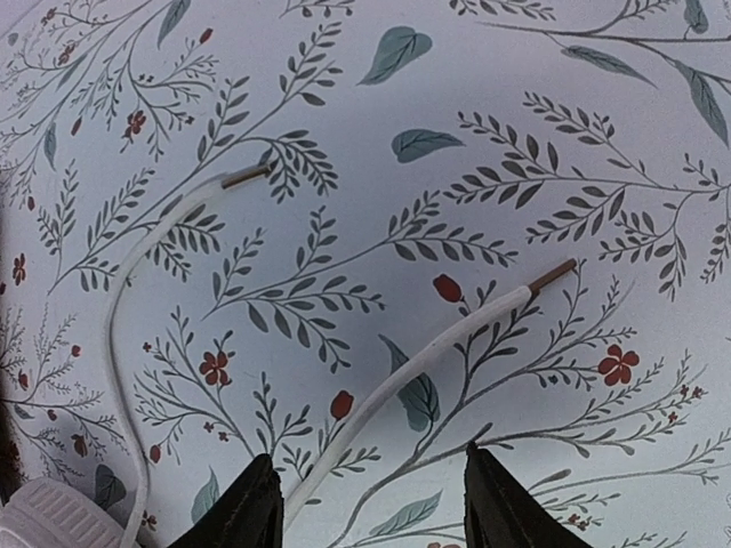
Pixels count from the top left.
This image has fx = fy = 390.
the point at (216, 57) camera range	141 mm
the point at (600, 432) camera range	106 mm
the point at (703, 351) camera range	101 mm
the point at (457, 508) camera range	112 mm
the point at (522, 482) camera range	109 mm
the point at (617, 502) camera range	102 mm
